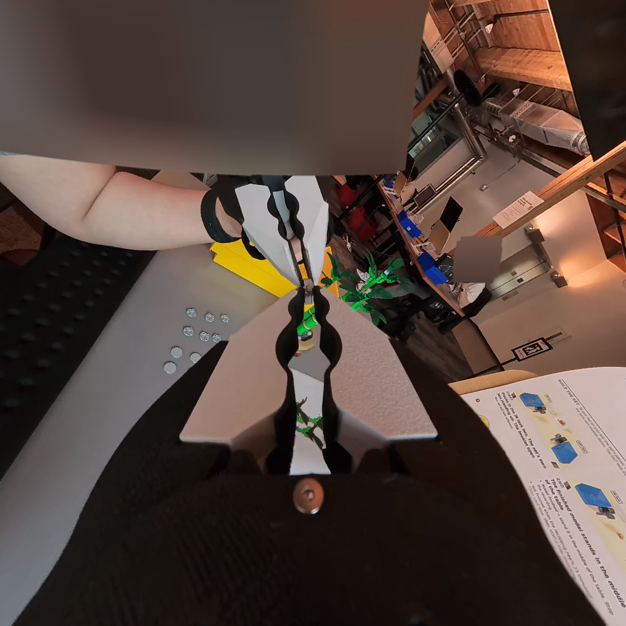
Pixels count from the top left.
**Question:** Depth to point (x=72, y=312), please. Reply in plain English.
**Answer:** Judging by eye, point (x=72, y=312) is 12.1 inches from the camera.

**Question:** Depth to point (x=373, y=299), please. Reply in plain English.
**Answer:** Judging by eye, point (x=373, y=299) is 121.9 inches from the camera.

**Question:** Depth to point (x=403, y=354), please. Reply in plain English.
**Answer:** Judging by eye, point (x=403, y=354) is 3.5 inches from the camera.

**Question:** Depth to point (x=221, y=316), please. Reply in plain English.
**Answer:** Judging by eye, point (x=221, y=316) is 19.0 inches from the camera.

